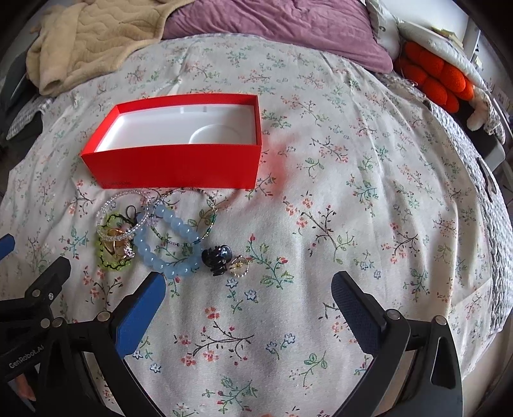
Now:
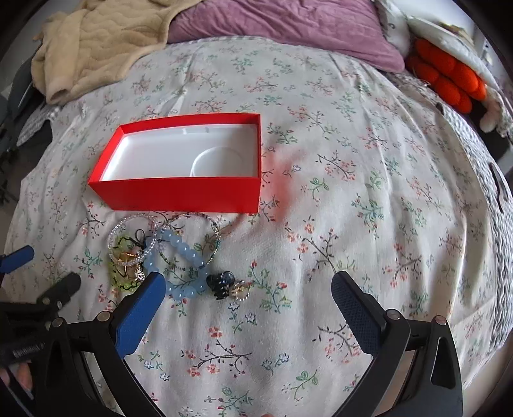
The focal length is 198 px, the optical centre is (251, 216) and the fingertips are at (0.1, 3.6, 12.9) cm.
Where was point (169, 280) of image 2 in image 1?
[161, 258]
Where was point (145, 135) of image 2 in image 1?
[141, 114]
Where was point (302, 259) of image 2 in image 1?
[302, 234]
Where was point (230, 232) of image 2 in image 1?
[227, 206]
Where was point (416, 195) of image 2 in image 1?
[407, 180]
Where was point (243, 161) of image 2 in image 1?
[241, 137]
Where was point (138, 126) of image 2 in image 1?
[135, 105]
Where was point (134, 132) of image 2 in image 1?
[130, 111]
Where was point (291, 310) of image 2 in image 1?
[294, 286]
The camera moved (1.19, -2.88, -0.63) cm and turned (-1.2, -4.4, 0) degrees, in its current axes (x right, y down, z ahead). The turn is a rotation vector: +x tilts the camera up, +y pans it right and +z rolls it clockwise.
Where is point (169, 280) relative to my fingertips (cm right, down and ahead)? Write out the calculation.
In image 1: (161, 258)
Lens distortion: too large to triangulate
Depth by eye ≈ 17.2 cm
Right of the camera ≈ -8.0 cm
Down from the camera ≈ 6.1 cm
Offset = (right, down, depth) − fingertips = (-8.0, 6.1, 17.2) − (0.1, 3.6, 12.9) = (-8.1, 2.5, 4.3) cm
Between the fingers? no
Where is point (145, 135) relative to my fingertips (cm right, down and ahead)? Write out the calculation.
In image 1: (141, 114)
Lens distortion: too large to triangulate
Depth by eye ≈ 20.3 cm
Right of the camera ≈ -13.1 cm
Down from the camera ≈ -10.0 cm
Offset = (right, down, depth) − fingertips = (-13.1, -10.0, 20.3) − (0.1, 3.6, 12.9) = (-13.2, -13.6, 7.4) cm
Between the fingers? no
